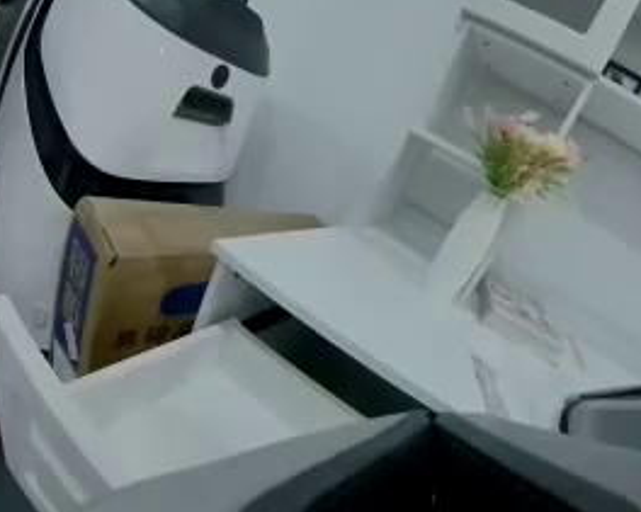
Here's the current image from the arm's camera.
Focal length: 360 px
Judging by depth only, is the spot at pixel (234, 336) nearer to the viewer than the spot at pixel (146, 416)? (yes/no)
No

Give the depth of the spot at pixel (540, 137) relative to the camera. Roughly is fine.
About 0.48 meters

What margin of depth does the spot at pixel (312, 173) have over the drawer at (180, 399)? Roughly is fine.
About 0.64 meters

